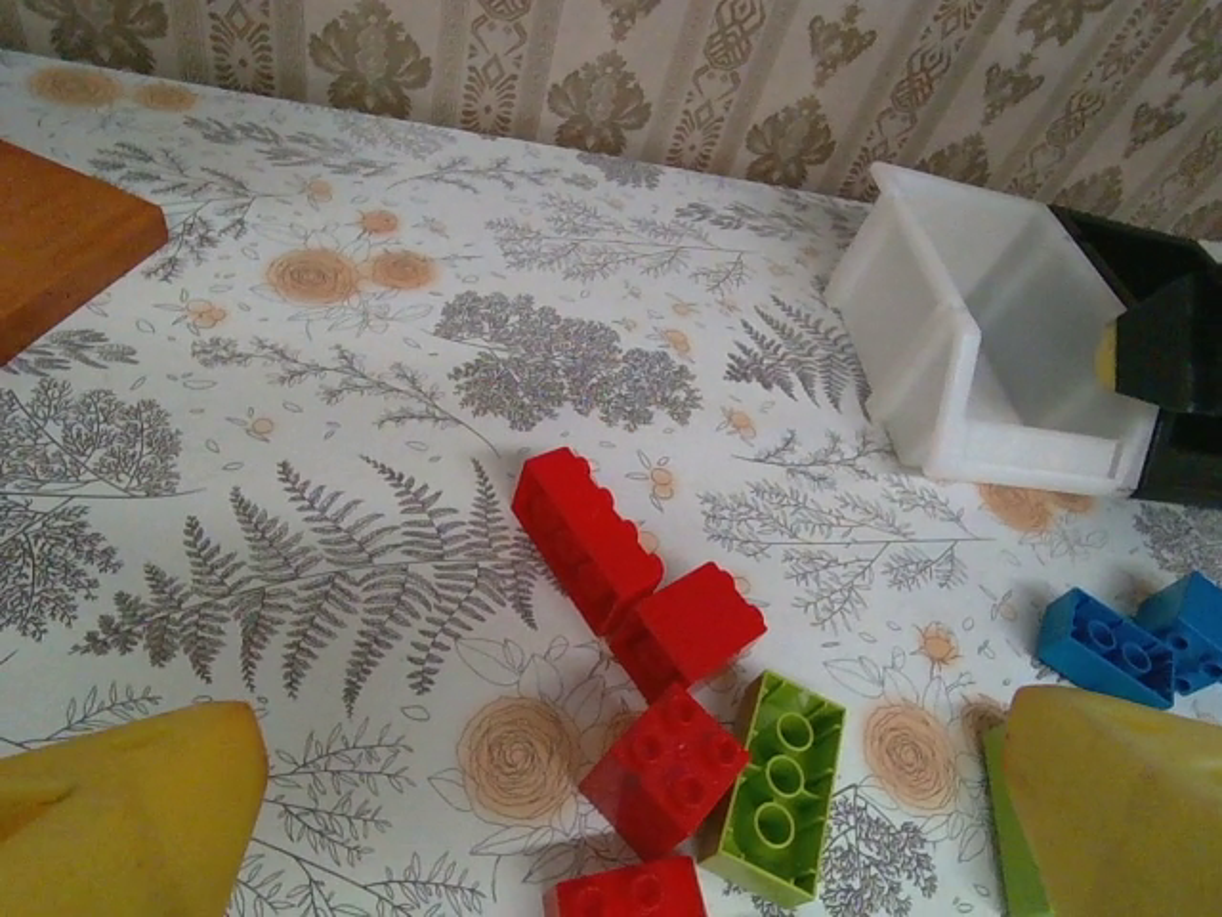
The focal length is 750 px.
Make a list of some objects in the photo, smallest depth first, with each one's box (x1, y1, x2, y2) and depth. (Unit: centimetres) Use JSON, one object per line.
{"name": "red toy brick", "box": [580, 686, 748, 860], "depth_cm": 21.1}
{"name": "green toy brick", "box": [701, 672, 846, 907], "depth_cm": 22.8}
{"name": "red toy brick", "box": [607, 564, 766, 701], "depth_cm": 24.6}
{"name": "red toy brick", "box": [512, 447, 663, 636], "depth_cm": 25.7}
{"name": "brown wooden board", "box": [0, 141, 168, 363], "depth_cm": 29.8}
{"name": "blue toy brick", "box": [1037, 588, 1174, 709], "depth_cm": 30.8}
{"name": "white plastic bin", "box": [827, 164, 1157, 495], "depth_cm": 42.7}

